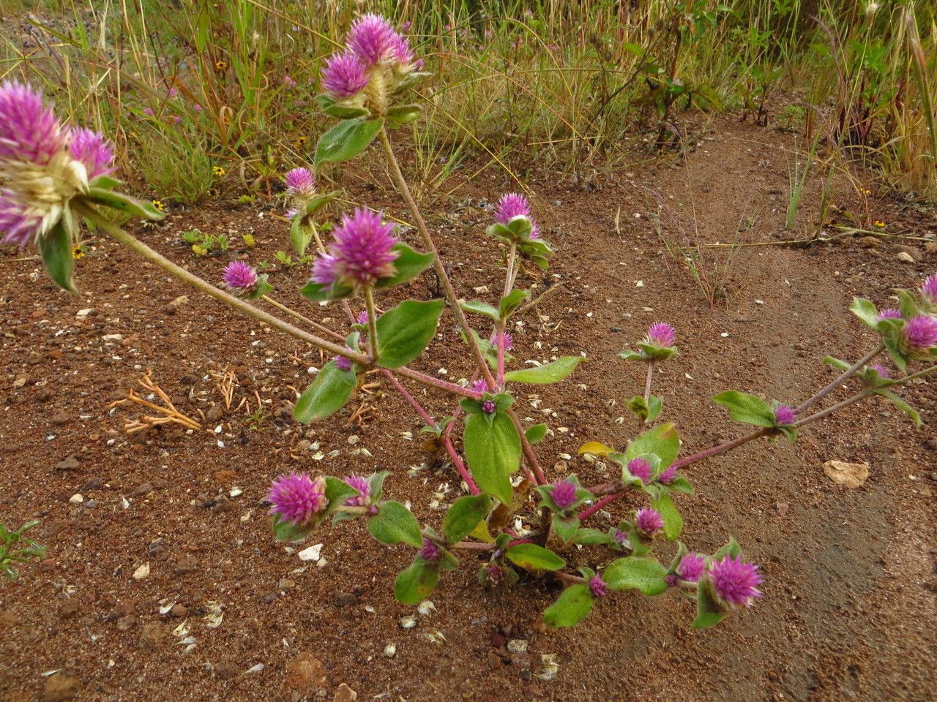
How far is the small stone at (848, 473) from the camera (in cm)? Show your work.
Endpoints: (823, 469), (869, 473)
Physical size ≈ 2.4 cm
Apparent size = √((869 − 823)² + (473 − 469)²) = 46 px
Focal length ≈ 720 px
Depth = focal length × physical size / apparent size = 720 × 2.4 / 46 = 37.6 cm
